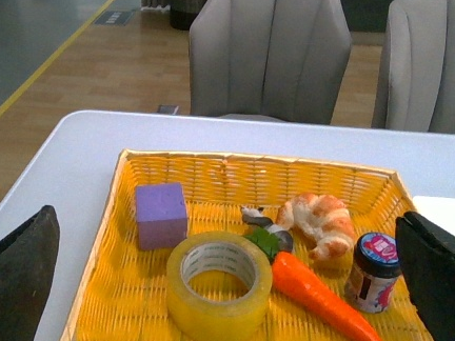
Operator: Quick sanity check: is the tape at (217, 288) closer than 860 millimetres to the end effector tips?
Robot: yes
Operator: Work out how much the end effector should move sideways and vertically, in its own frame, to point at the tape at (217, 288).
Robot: right by 28 millimetres, then down by 320 millimetres
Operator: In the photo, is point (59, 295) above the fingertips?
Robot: no
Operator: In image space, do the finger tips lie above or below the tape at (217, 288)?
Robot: above
